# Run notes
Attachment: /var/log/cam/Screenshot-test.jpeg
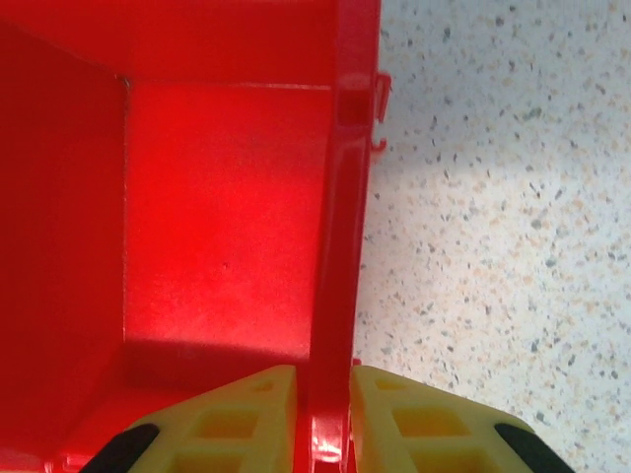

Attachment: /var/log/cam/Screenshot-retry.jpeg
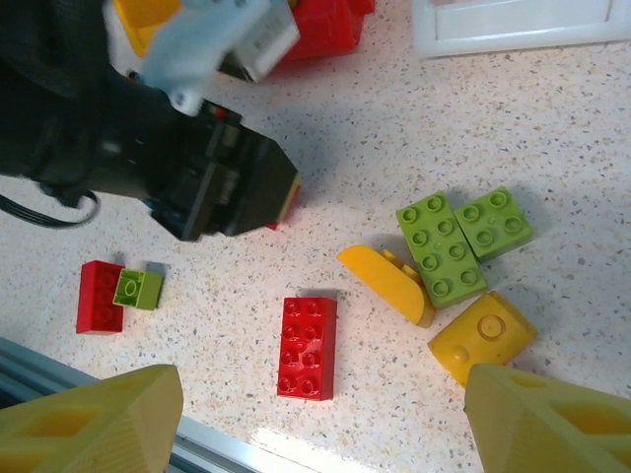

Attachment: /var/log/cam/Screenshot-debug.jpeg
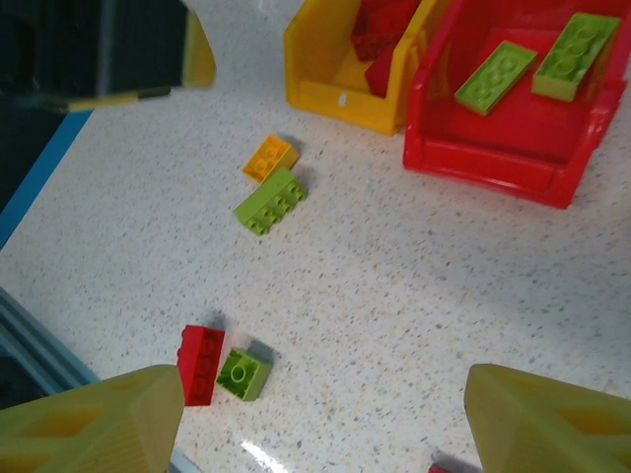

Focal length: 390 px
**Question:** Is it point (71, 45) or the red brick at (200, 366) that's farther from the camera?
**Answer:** red brick at (200, 366)

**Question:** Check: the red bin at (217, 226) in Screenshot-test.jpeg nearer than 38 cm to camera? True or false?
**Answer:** True.

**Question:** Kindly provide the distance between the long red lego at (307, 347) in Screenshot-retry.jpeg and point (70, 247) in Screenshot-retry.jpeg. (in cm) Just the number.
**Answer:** 32.3

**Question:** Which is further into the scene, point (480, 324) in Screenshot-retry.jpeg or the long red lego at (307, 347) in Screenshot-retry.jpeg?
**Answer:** long red lego at (307, 347) in Screenshot-retry.jpeg

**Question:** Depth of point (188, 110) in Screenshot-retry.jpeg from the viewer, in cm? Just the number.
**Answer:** 18.7

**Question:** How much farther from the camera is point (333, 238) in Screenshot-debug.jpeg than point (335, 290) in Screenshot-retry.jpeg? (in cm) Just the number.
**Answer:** 7.2

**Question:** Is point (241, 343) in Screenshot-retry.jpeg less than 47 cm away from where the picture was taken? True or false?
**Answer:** True.

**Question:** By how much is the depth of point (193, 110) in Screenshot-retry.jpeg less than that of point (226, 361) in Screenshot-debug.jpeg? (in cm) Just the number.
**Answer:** 12.4

